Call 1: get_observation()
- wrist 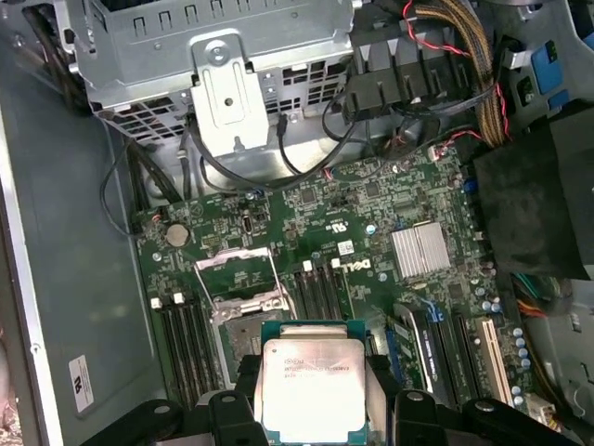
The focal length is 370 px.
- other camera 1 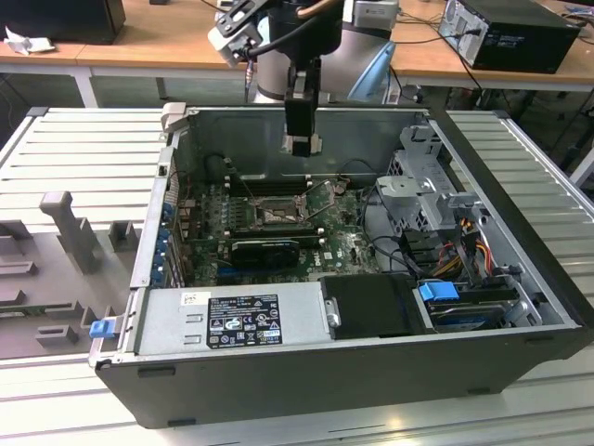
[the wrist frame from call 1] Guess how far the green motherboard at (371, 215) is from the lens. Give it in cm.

33.3

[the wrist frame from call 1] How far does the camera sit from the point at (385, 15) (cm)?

25.8

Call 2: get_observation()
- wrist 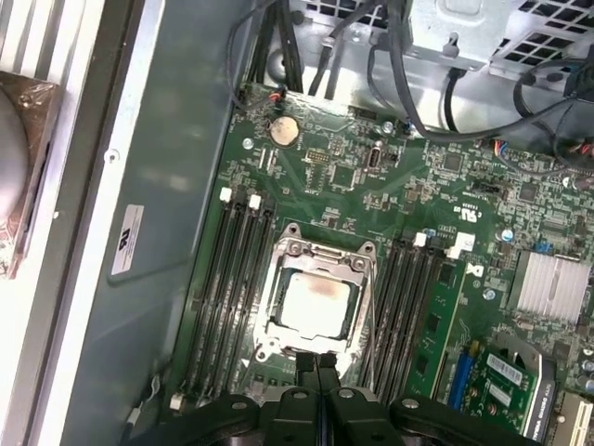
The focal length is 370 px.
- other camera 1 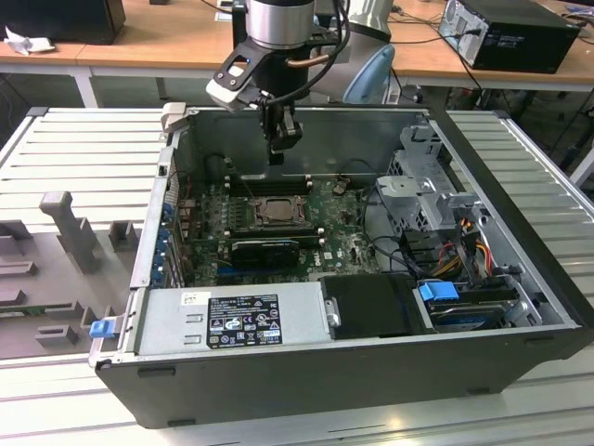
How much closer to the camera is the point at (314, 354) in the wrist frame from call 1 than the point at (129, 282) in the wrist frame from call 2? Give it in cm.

2.3

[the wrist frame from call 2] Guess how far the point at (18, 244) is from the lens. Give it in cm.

28.7

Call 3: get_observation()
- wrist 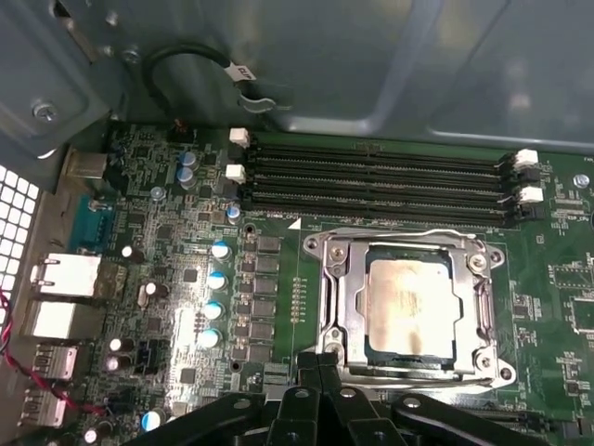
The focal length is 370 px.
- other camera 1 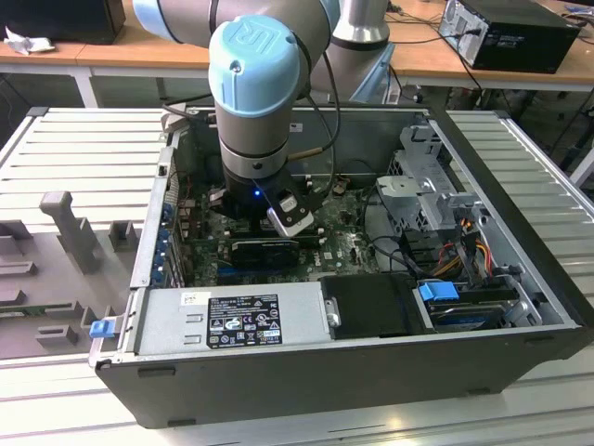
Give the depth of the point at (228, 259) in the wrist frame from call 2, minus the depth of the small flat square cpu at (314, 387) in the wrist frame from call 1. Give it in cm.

12.2

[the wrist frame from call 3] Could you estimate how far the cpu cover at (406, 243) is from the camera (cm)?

18.3

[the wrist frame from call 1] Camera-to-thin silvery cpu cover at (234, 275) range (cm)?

33.1

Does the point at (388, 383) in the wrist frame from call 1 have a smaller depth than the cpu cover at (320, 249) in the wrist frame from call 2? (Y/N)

Y

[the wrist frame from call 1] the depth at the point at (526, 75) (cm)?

26.1

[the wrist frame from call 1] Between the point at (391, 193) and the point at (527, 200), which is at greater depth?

point at (391, 193)

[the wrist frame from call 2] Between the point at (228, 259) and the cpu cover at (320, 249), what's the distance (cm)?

6.6

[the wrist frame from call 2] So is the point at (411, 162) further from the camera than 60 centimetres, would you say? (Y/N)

N

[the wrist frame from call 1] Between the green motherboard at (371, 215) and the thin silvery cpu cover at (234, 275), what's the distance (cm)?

13.5

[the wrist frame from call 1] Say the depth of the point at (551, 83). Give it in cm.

24.1

